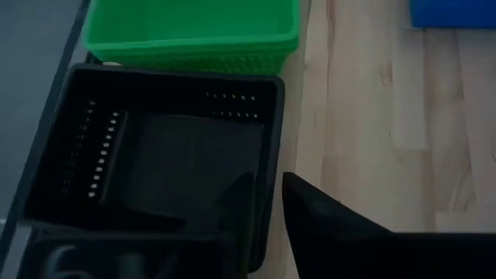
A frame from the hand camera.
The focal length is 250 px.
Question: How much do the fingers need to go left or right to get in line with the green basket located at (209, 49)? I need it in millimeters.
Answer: left: 37

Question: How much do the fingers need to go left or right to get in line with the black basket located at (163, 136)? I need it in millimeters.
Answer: left: 85

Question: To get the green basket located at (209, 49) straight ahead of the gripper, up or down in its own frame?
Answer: up

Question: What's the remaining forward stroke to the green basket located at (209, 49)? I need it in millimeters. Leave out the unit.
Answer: 78

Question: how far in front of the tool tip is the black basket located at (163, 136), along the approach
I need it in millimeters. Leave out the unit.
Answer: 108

